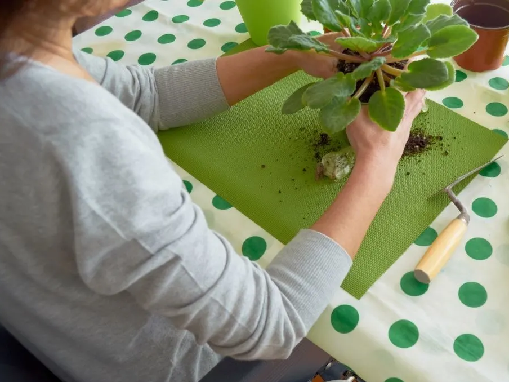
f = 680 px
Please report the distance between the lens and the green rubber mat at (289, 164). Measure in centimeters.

About 98.4 centimetres.

